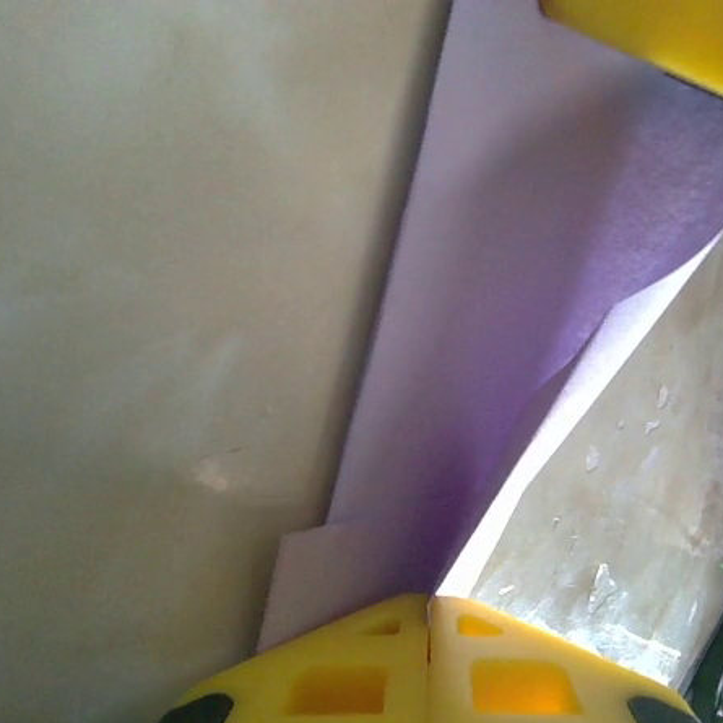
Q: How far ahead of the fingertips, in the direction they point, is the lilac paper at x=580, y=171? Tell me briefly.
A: 0.045 m forward.
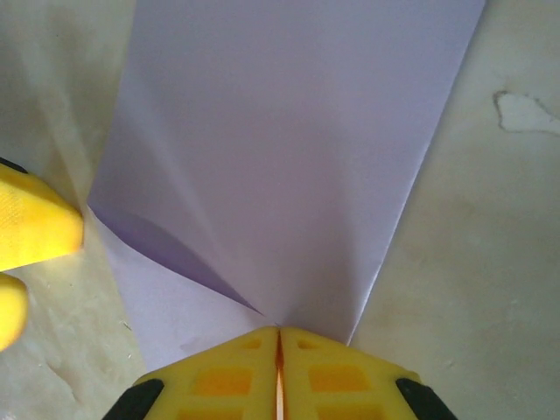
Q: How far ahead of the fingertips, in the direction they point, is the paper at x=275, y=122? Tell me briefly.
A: 0.022 m forward.
